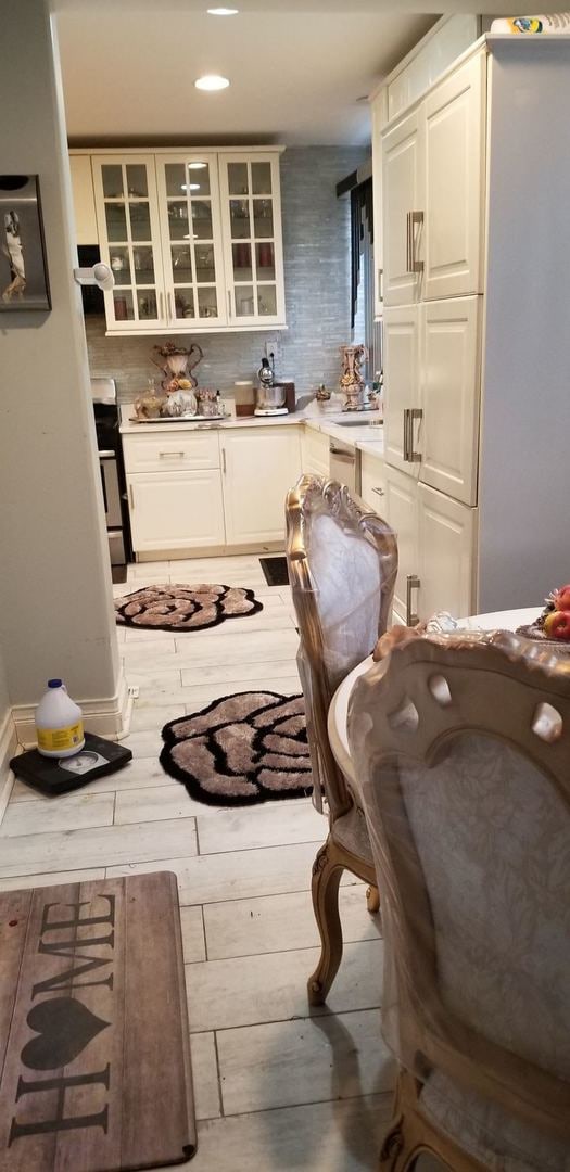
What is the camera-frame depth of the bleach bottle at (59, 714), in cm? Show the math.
Edges: (55, 679), (62, 758)
Real size across the view ≈ 25.0 cm
Apparent size = √((62 - 55)² + (758 - 679)²) = 79 px
Focal length ≈ 870 px
Depth = focal length × real size / apparent size = 870 × 25.0 / 79 = 275.3 cm
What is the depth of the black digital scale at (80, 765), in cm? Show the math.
Edges: (19, 781), (128, 748)
Real size across the view ≈ 36.0 cm
Apparent size = √((128 - 19)² + (781 - 748)²) = 114 px
Depth = focal length × real size / apparent size = 870 × 36.0 / 114 = 274.7 cm
